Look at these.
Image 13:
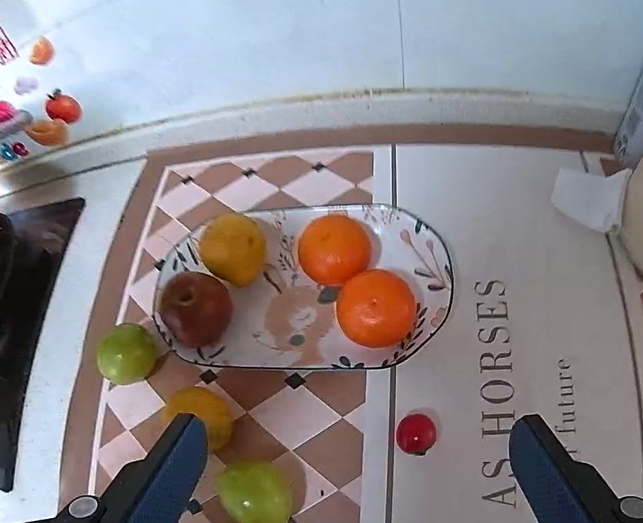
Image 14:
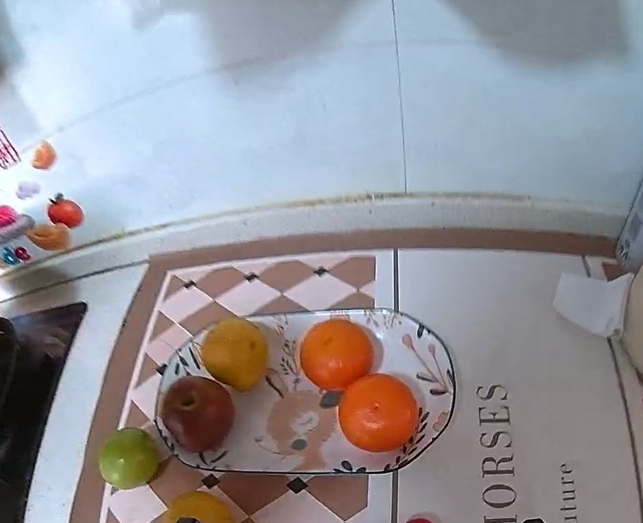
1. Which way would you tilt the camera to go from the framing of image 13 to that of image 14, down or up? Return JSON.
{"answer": "up"}
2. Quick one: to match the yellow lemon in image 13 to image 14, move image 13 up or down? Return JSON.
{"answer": "down"}
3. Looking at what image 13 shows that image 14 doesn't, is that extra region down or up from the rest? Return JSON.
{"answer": "down"}
